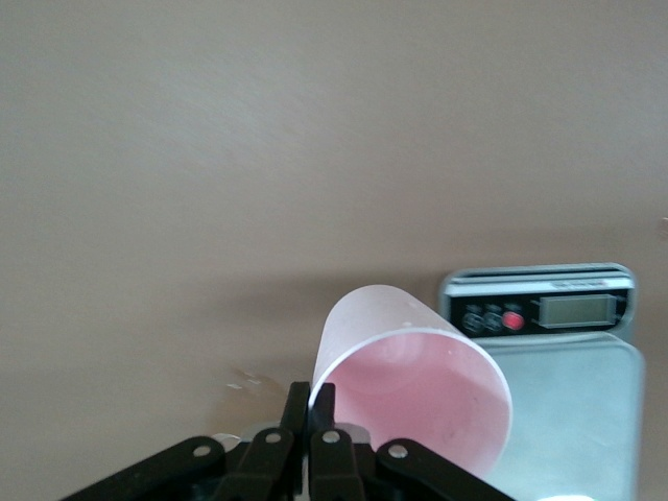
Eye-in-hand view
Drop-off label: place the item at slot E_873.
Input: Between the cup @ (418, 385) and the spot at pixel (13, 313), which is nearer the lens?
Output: the cup @ (418, 385)
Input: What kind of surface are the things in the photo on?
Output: They are on a plain, smooth, beige-grey surface with a slight sheen.
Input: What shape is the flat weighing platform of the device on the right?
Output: Rectangular with rounded corners
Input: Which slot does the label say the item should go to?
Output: E_873
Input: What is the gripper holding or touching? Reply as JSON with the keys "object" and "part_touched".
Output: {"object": "pink cup", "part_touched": "rim"}
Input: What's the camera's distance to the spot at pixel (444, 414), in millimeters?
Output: 188 millimetres
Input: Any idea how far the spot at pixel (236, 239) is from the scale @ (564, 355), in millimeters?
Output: 245 millimetres
